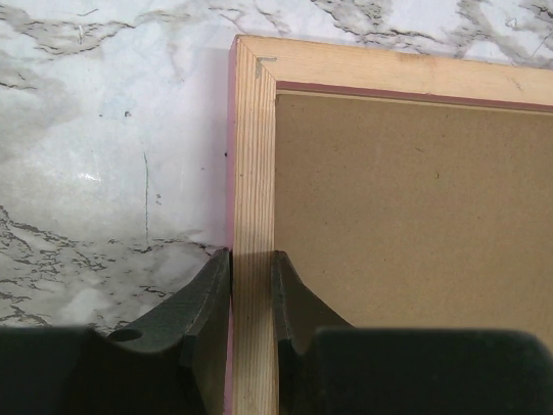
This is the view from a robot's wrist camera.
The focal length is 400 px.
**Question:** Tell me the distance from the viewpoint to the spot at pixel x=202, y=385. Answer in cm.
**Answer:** Depth: 8.5cm.

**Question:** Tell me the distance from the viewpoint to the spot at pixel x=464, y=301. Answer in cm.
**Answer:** Depth: 18.1cm.

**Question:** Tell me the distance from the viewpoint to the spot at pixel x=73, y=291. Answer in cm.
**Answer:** Depth: 14.7cm.

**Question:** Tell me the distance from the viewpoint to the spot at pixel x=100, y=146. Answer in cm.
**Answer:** Depth: 14.7cm.

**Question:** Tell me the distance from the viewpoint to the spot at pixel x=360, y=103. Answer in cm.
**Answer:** Depth: 16.1cm.

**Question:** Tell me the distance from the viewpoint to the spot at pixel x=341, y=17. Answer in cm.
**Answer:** Depth: 16.7cm.

